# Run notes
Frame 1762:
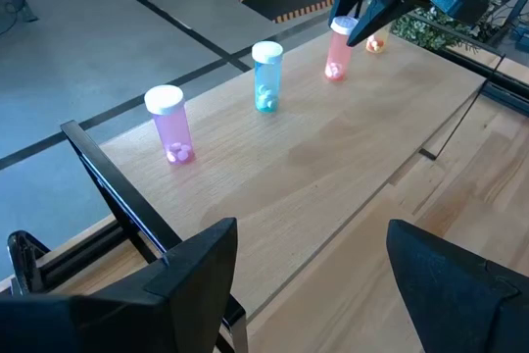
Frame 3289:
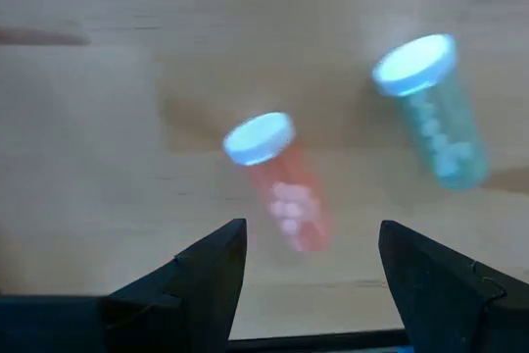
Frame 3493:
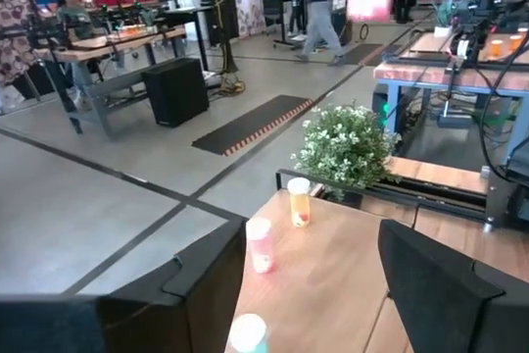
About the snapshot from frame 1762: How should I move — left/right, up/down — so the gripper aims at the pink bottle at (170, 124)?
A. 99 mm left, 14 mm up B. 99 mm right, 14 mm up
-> A.
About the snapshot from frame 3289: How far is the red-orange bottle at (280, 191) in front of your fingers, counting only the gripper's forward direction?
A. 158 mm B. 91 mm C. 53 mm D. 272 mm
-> C.
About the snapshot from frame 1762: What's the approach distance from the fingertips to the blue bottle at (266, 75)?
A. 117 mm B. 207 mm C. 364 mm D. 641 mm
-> B.
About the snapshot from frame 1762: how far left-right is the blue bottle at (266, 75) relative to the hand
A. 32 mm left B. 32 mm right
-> A.
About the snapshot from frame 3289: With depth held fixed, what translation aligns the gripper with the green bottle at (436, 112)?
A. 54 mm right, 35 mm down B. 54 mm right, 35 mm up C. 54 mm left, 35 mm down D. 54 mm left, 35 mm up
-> B.
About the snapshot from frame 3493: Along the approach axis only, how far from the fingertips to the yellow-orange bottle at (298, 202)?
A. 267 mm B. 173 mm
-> A.
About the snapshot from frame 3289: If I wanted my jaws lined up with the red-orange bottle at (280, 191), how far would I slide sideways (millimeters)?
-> 15 mm left
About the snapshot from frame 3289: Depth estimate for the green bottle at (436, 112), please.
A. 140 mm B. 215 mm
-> A.
